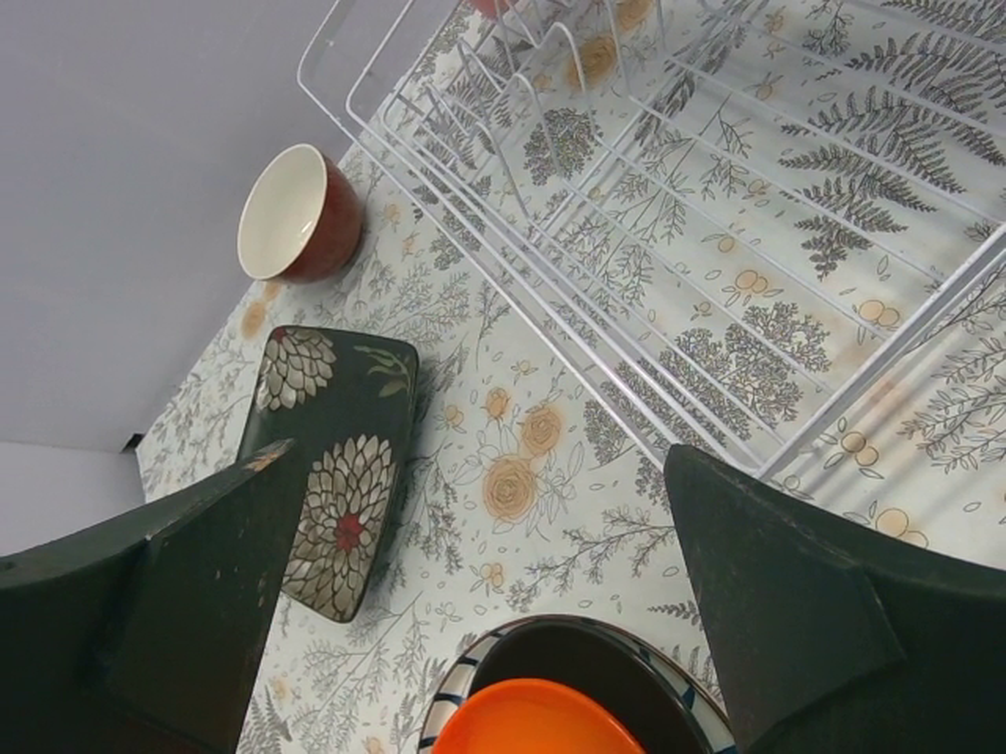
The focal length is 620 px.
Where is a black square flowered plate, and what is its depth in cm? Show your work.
Location: (334, 388)
Opposite edges: (287, 592), (353, 333)
Size in pixels = sqrt((353 - 287)**2 + (592 - 333)**2) = 267 px
Real size ~ 19.3 cm
Distance = focal length * real size / size in pixels = 620 * 19.3 / 267 = 44.8 cm
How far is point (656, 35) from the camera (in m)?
0.39
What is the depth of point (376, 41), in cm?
54.1
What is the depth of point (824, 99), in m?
0.31
